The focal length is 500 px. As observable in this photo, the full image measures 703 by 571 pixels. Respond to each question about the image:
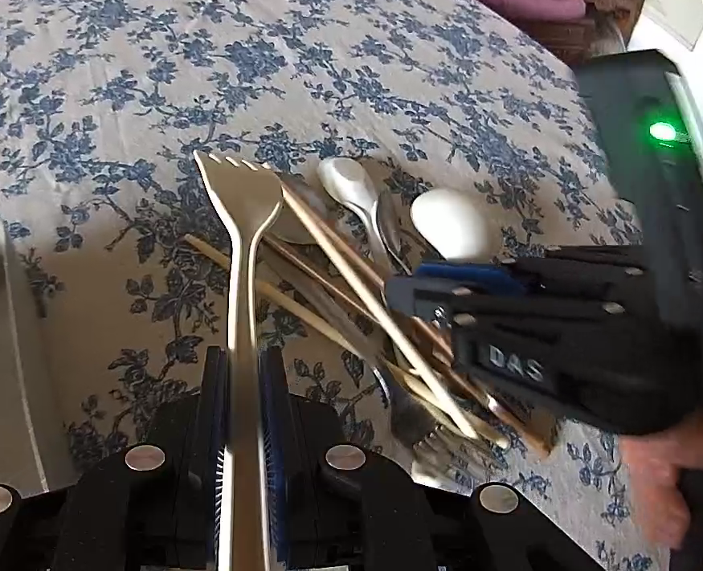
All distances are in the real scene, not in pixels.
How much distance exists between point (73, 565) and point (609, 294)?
169 millimetres

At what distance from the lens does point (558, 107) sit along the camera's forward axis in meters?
0.43

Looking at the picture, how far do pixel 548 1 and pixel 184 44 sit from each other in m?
0.94

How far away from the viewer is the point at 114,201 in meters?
0.26

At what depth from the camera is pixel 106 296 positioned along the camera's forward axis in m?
0.22

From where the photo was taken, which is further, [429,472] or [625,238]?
[625,238]

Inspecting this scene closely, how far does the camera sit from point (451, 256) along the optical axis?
251mm

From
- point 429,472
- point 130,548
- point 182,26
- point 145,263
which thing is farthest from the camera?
point 182,26

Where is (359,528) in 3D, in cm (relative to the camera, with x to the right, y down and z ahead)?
(0.3, 4.0, 7.5)

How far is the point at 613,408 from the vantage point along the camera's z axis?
12.6cm

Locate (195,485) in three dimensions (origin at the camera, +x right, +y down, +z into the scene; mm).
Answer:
(-25, 34, 76)

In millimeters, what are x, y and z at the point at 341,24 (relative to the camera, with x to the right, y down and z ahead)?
(0, -253, 438)

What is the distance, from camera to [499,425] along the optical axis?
0.23 metres

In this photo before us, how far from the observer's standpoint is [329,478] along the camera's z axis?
82mm

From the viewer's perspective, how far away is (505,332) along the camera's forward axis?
0.15 metres

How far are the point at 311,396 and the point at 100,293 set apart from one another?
11.6cm

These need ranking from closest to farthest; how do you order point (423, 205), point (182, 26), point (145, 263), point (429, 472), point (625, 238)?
point (429, 472) → point (145, 263) → point (423, 205) → point (625, 238) → point (182, 26)

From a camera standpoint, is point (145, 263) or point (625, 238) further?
point (625, 238)

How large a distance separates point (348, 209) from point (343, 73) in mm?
159

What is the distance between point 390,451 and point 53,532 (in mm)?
165

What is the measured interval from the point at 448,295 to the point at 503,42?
42.2cm

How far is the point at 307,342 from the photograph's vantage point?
0.23 meters

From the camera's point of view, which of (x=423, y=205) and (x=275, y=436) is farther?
(x=423, y=205)
